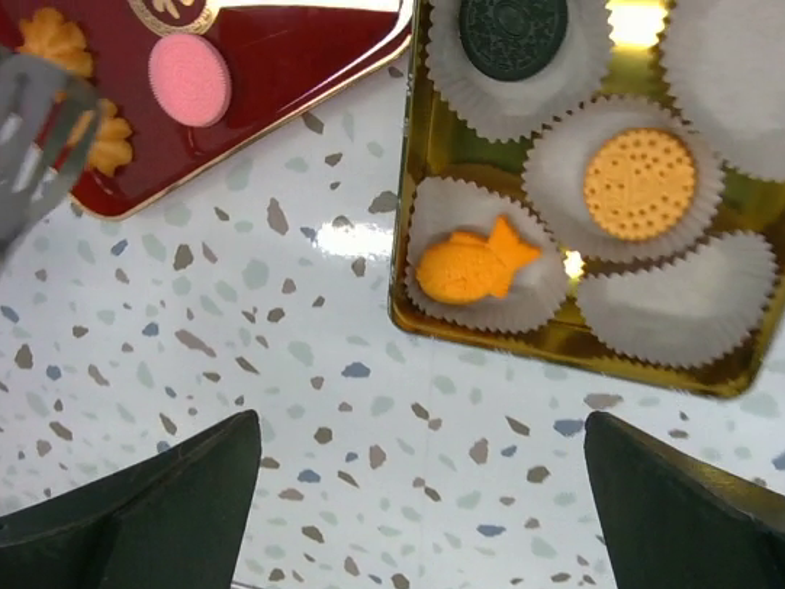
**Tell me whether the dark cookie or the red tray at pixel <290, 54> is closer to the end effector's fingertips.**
the dark cookie

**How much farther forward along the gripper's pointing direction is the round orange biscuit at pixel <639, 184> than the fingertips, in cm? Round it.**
around 14 cm

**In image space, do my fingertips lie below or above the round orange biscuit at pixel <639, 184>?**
below

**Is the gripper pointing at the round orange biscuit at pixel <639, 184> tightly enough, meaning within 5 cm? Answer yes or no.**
no

